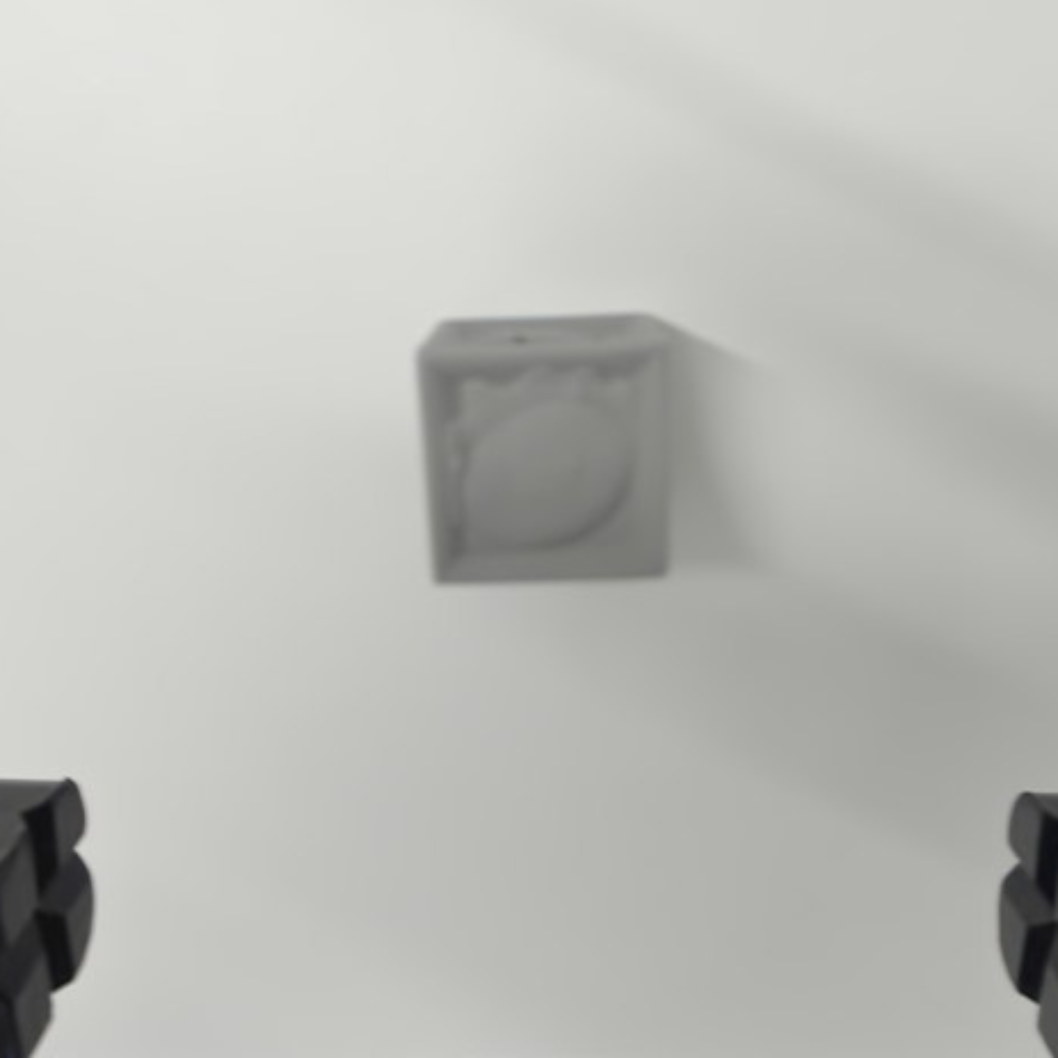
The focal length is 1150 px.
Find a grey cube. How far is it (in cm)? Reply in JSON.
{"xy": [540, 407], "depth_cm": 24.5}
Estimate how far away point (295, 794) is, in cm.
32.3
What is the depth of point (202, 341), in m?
0.289
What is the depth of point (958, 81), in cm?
27.2
